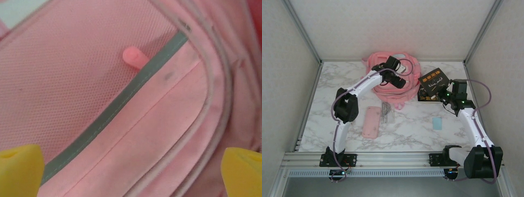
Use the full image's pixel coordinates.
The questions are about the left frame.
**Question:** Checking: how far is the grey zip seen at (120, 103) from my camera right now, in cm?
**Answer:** 14.7 cm

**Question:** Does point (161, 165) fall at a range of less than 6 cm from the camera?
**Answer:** no

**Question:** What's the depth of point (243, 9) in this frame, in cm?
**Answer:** 17.1 cm

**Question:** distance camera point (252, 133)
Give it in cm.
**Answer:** 16.0 cm

